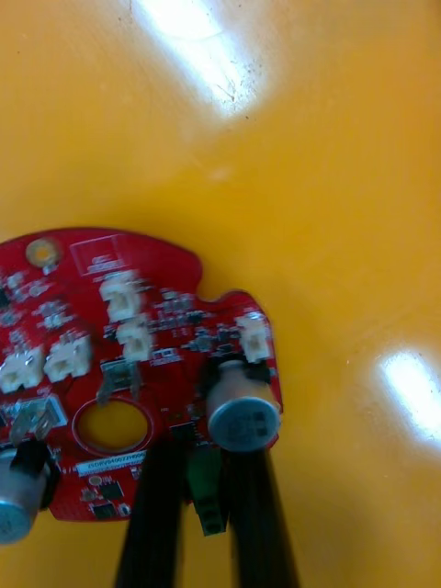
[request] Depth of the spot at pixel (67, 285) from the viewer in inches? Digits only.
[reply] 3.4
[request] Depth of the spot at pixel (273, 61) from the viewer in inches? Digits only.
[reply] 3.3
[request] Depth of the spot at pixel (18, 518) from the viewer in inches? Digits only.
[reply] 3.3
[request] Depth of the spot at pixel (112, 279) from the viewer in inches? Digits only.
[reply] 3.4
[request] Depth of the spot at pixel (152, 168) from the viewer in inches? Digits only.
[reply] 3.5
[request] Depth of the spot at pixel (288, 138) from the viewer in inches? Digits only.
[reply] 3.5
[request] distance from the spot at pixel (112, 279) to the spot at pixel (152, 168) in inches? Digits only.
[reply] 1.1
